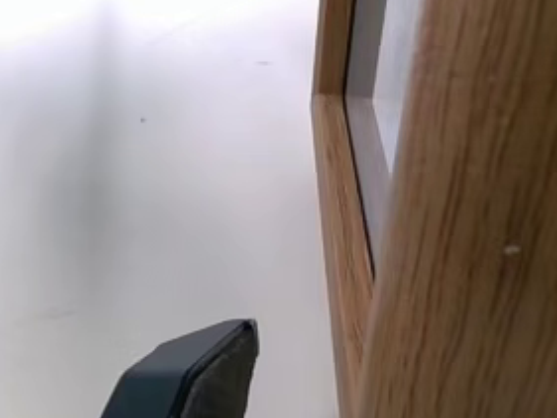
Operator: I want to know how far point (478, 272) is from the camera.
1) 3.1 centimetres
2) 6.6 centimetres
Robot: 2
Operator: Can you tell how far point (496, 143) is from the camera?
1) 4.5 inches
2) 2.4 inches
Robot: 2
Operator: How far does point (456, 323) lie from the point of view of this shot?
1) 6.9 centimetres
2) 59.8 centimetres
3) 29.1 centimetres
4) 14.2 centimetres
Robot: 1
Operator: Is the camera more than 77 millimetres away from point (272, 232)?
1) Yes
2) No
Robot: 1
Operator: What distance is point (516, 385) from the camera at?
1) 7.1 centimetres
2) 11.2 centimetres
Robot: 1
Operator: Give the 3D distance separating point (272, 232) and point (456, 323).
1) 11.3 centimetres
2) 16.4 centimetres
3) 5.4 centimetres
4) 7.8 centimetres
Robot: 1
